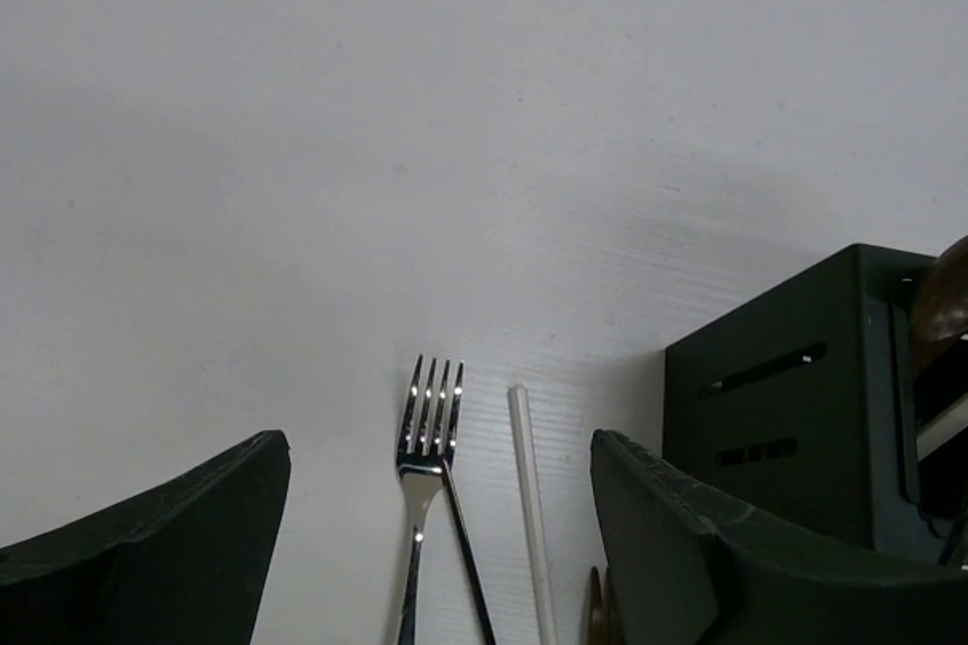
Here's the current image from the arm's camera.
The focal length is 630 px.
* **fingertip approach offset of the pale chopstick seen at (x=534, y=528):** 45 millimetres
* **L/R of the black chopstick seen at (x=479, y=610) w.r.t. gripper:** right
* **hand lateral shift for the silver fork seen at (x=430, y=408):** left 8 millimetres
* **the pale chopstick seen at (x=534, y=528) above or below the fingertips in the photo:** below
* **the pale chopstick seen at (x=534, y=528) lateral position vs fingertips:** right 40 millimetres
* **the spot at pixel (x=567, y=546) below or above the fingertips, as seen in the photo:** below
